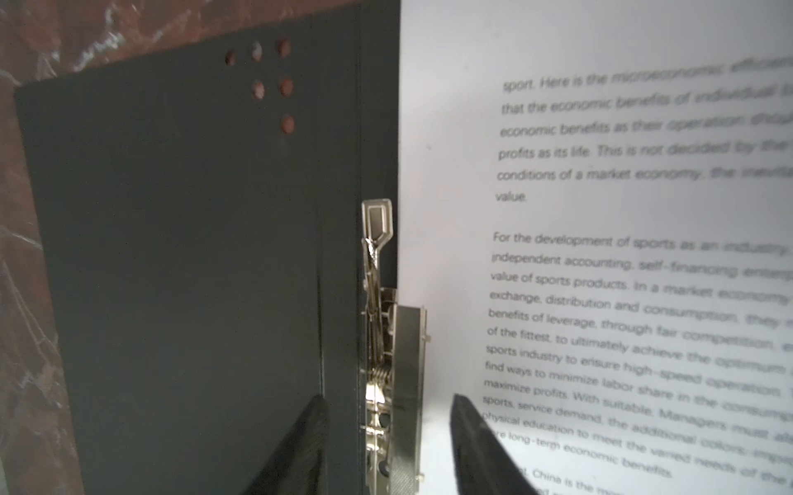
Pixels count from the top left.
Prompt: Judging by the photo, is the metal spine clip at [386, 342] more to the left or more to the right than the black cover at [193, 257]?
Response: Right.

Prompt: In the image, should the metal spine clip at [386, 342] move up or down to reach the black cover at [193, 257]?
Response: Up.

